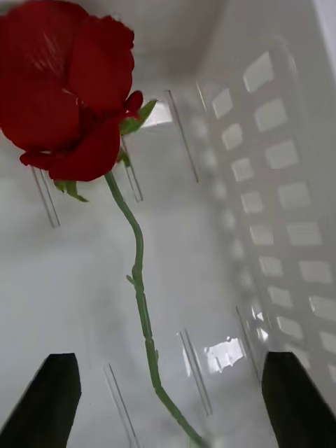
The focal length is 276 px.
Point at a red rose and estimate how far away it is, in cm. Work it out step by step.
Position in the image: (66, 90)
Opposite edges: (71, 3), (71, 180)
Size in the image = 180 - 3 = 177 px
Physical size ~ 8.0 cm
Depth = focal length * physical size / size in the image = 276 * 8.0 / 177 = 12.5 cm
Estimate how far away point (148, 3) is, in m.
0.15
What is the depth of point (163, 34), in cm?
17.4
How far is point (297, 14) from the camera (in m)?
0.13
